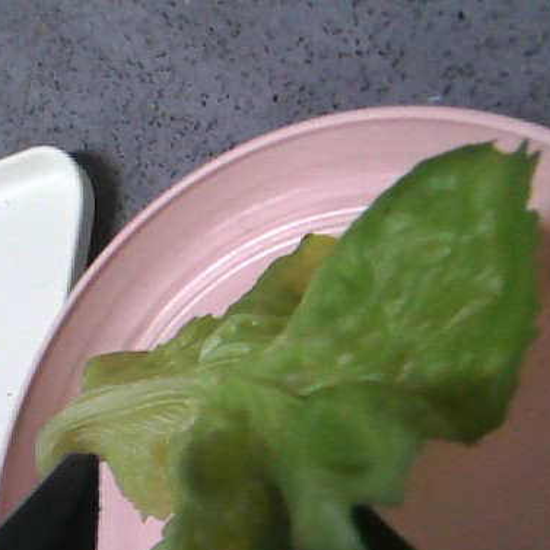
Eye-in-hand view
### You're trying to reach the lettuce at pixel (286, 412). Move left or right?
Right.

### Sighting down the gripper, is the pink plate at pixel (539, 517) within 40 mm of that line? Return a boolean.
False

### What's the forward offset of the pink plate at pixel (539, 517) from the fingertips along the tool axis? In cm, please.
About 2.4 cm.

